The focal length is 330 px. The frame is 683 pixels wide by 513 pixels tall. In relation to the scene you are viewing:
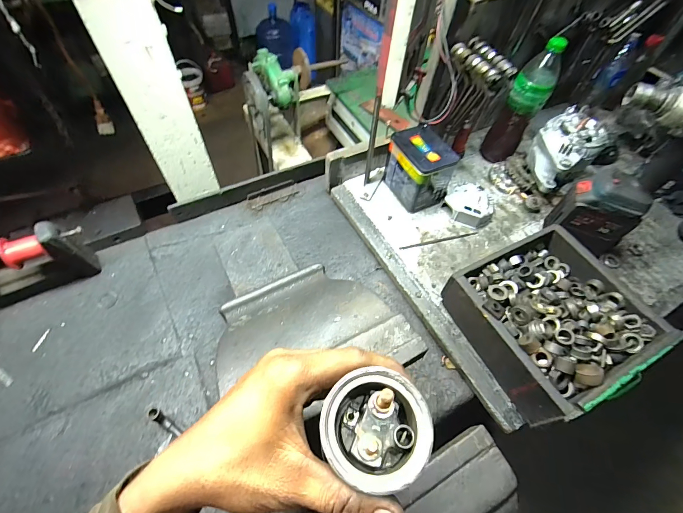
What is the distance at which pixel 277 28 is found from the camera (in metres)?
2.382

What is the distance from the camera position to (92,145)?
1354 millimetres

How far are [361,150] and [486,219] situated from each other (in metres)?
0.316

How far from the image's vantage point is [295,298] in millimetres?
399

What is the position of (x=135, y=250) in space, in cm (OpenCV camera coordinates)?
(-42.5, -1.3, 67.6)

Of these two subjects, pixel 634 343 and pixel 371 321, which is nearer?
pixel 371 321

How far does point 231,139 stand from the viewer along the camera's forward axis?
2511 millimetres

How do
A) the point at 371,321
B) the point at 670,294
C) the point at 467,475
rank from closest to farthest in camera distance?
1. the point at 467,475
2. the point at 371,321
3. the point at 670,294

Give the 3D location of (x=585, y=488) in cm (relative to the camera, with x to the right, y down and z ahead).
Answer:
(91.7, 87.0, 123.4)

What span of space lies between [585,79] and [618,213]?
45.9 centimetres

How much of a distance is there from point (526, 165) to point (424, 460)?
79.9cm

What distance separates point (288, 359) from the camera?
0.201 m

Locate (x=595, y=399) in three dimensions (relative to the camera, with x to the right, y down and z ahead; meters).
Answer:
(0.332, 0.186, 0.429)

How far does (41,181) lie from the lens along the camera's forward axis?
44.68 inches

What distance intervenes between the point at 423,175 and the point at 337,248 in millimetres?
234

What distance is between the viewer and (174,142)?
2.302 feet

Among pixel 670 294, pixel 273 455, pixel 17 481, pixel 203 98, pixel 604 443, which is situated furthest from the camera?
pixel 203 98

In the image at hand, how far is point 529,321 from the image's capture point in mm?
492

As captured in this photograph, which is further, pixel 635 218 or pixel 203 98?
pixel 203 98

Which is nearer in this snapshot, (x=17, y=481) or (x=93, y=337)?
(x=17, y=481)

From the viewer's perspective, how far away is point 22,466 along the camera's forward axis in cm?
47.2

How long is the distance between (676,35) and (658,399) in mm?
1630

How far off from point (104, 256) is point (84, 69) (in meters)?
0.517
